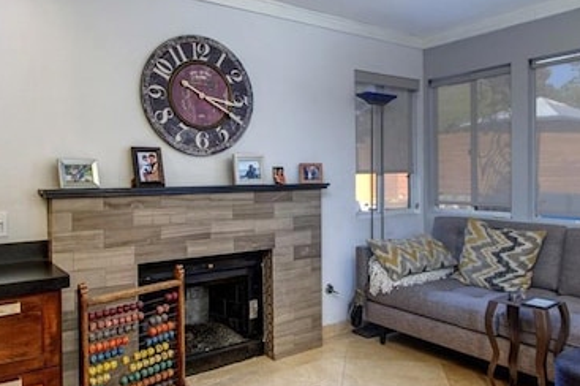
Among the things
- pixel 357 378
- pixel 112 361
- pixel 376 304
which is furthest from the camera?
pixel 376 304

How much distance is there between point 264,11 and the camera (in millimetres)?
3562

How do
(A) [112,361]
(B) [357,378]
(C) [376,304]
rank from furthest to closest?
(C) [376,304], (B) [357,378], (A) [112,361]

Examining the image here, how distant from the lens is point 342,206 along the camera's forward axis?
4.05 metres

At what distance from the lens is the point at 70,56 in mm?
2801

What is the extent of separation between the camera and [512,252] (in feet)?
11.5

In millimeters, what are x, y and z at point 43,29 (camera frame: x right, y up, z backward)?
(-1333, 884, -2729)

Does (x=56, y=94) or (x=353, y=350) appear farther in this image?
(x=353, y=350)

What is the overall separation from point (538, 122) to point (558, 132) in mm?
178

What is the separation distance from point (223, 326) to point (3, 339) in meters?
1.61

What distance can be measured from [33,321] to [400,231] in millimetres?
3058

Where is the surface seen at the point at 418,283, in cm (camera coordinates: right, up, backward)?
(93, -66, -362)

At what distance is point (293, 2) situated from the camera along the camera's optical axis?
3599mm

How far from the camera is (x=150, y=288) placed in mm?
2687

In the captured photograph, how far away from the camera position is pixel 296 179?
148 inches

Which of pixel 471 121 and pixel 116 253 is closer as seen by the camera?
pixel 116 253

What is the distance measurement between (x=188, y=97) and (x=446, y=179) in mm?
2455

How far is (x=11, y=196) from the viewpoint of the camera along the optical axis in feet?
8.62

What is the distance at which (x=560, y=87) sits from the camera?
3.69 m

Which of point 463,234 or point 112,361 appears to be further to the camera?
point 463,234

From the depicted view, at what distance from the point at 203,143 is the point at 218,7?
0.93 metres

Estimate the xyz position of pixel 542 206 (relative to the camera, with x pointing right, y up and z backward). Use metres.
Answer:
(1.94, -0.10, -3.80)

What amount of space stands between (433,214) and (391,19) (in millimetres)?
1743
